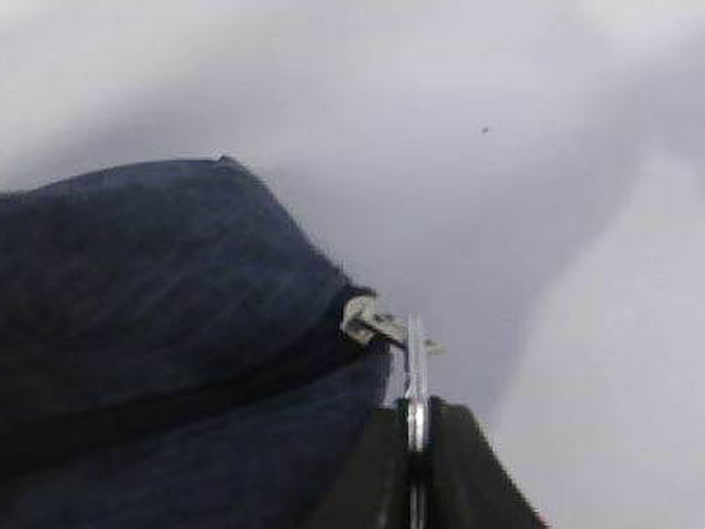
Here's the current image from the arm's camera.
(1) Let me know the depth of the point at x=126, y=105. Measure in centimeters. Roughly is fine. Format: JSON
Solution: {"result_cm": 30}
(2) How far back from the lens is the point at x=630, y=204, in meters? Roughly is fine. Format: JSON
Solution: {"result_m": 0.28}
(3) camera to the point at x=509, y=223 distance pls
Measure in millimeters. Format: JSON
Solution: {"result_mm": 282}
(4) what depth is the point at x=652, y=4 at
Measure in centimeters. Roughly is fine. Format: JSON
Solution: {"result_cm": 29}
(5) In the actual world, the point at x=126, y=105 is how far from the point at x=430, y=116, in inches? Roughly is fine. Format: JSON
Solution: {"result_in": 4}
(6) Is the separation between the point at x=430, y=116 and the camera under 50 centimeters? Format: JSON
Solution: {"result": true}
